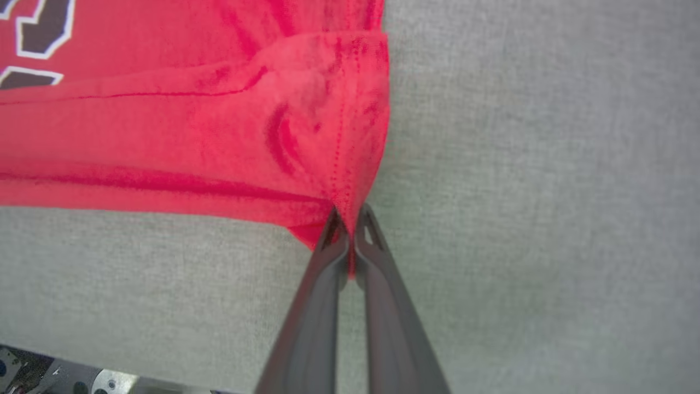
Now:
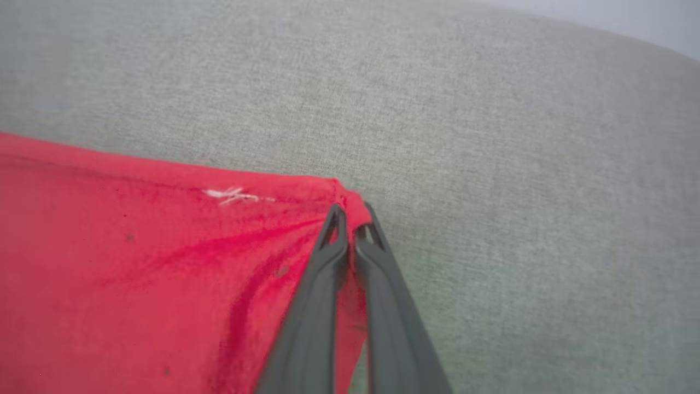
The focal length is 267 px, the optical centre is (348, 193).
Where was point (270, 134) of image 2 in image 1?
out of view
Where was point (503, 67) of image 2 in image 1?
out of view
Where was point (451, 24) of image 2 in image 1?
out of view
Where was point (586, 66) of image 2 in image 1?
out of view
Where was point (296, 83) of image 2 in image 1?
out of view
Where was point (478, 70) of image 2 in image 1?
out of view
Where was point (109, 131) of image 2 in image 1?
out of view
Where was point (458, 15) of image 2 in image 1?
out of view
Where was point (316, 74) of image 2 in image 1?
out of view
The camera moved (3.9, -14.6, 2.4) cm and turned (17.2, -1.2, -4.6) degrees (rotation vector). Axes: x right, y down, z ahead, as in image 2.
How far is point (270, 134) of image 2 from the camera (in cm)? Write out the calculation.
In image 1: out of view, so can't triangulate
Depth by eye ≈ 15.7 cm
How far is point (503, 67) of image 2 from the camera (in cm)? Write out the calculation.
In image 1: out of view, so can't triangulate
Depth by eye ≈ 18.6 cm
